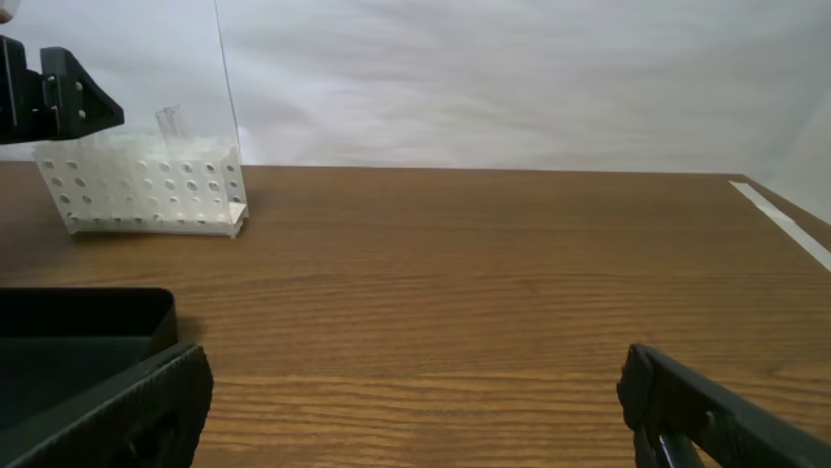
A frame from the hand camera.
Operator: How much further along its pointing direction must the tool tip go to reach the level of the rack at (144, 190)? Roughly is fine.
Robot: About 32 centimeters
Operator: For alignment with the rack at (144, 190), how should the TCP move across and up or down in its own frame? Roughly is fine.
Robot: Left 28 centimeters and down 9 centimeters
